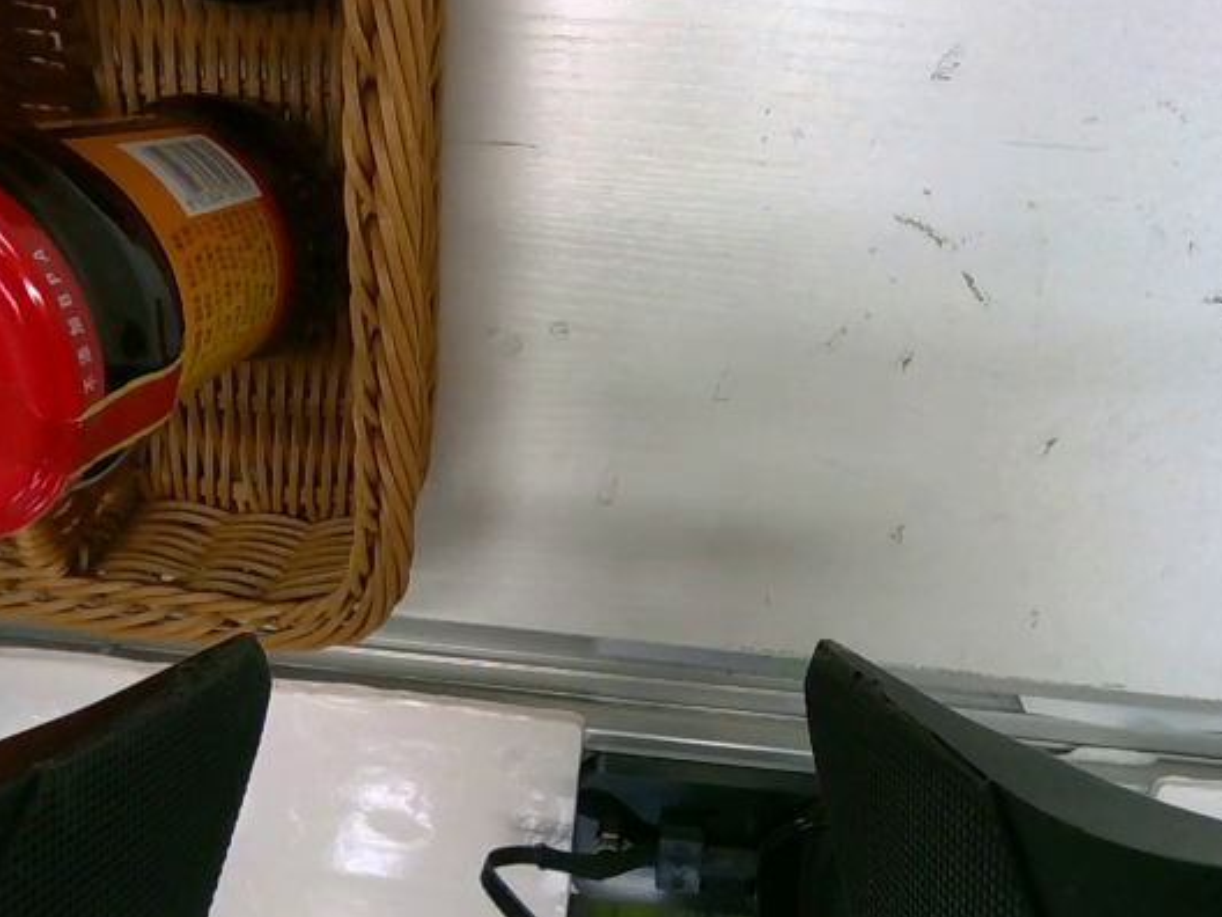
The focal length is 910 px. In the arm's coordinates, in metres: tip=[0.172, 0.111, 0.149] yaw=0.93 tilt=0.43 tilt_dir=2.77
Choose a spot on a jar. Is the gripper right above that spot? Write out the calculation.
Jar: at (45, 281)
Spot straight below the gripper: (610, 400)
Error right in the image ≈ -0.069 m
Error up in the image ≈ 0.059 m
Image right, in the arm's axes = (cos(yaw), sin(yaw)) = (cos(0.93), sin(0.93)) = (0.598, 0.802)
Image up, in the arm's axes = (-sin(yaw), cos(yaw)) = (-0.802, 0.598)
Move = error right × image right + error up × image up = -0.069 × (0.598, 0.802) + 0.059 × (-0.802, 0.598) = (-0.089, -0.020) m
Target = tip + move = (0.172, 0.111) + (-0.089, -0.020) = (0.083, 0.091) m
Distance to move = √((-0.089)² + (-0.020)²) = 0.091 m
Lined up (within 0.02 m)? 0.091 ≥ 0.02, so no
